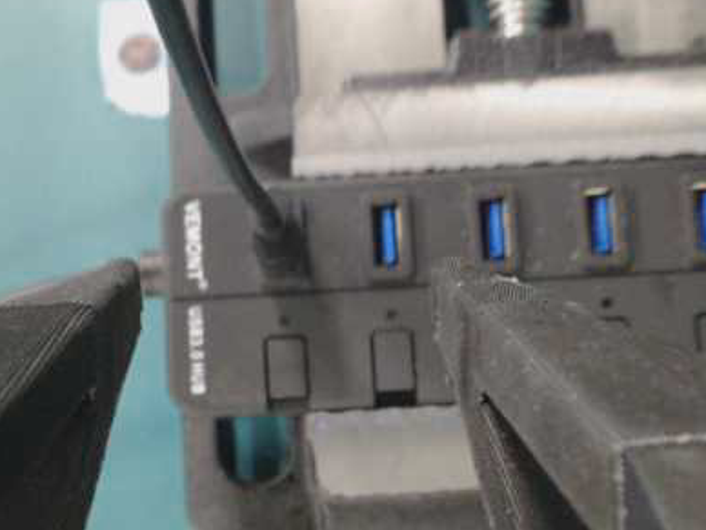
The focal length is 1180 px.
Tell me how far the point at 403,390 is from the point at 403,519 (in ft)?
0.085

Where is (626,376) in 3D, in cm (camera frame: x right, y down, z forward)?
(2.4, 1.0, 10.6)

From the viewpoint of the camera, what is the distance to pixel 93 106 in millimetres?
294

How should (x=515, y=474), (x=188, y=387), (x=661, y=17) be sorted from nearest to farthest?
(x=515, y=474) → (x=188, y=387) → (x=661, y=17)

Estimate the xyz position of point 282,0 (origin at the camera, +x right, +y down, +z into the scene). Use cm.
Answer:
(-1.7, -6.4, 28.7)

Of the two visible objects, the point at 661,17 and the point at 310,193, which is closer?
the point at 310,193

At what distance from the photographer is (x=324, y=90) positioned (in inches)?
10.39

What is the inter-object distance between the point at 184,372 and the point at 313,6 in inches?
3.58

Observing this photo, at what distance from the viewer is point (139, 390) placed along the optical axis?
0.284m

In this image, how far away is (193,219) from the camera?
0.760 feet

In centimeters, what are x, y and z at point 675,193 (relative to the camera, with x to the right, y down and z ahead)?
(6.3, -1.4, 23.5)

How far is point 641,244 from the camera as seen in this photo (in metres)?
0.233

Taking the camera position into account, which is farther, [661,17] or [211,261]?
[661,17]

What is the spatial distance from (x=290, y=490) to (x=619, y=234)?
0.316 feet

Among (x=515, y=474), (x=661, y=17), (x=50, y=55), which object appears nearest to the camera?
(x=515, y=474)

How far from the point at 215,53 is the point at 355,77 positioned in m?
0.064

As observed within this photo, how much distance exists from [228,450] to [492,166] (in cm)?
9.5

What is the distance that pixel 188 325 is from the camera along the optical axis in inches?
9.02

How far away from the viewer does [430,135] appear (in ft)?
0.778

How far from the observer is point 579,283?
0.232 meters

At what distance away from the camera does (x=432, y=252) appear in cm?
23.2

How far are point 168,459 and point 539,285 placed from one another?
10.4cm
